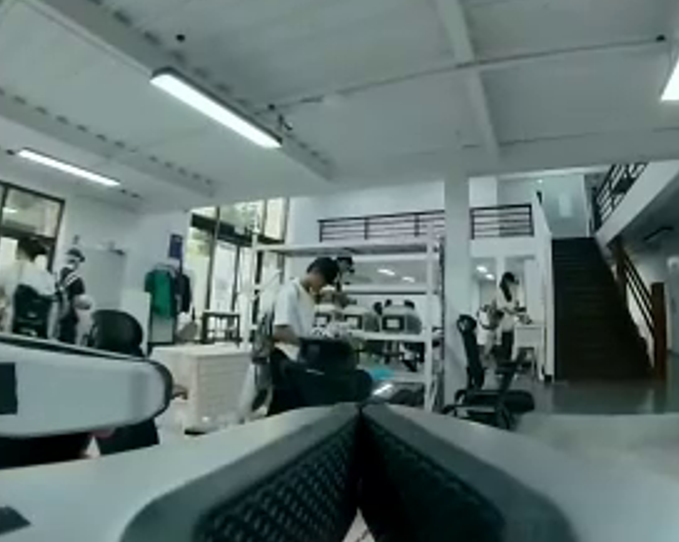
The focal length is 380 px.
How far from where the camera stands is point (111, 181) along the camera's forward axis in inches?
155.53

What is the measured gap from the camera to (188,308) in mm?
5737

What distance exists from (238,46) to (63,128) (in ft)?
7.699

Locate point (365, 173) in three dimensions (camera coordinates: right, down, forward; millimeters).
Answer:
(278, -1043, 3939)

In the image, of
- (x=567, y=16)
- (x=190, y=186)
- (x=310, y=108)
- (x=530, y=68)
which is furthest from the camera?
(x=190, y=186)

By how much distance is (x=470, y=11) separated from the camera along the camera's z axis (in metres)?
1.705

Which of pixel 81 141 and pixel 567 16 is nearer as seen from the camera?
pixel 567 16

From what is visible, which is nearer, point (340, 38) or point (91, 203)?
point (340, 38)

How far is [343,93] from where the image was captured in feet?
8.589

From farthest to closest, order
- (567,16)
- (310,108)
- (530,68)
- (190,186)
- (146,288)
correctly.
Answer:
(146,288) > (190,186) > (310,108) > (530,68) > (567,16)

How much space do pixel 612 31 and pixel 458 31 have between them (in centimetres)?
103.5

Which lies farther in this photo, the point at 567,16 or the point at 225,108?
the point at 225,108

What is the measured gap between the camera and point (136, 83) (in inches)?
99.53

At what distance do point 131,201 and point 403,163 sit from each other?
397.5cm

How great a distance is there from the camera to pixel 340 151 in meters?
3.719

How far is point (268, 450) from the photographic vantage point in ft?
0.265

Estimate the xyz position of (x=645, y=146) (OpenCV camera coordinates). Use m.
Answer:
(2.810, -1.070, 2.704)

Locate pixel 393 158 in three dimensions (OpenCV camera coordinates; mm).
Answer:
(560, -1173, 3790)

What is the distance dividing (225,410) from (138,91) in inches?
108.42

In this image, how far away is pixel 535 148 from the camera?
314.9 cm

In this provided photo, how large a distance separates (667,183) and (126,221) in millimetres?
7091

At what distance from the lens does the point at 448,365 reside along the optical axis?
330.2 centimetres

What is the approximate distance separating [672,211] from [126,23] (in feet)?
21.176
